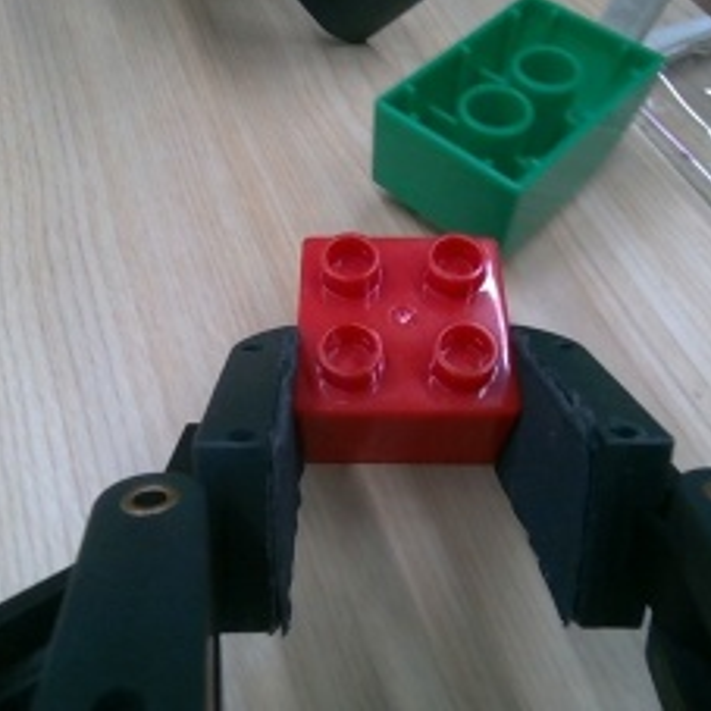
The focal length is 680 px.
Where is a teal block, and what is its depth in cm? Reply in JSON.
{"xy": [502, 123], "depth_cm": 12.4}
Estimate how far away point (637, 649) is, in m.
0.095
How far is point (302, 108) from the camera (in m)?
0.154
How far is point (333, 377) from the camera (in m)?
0.083
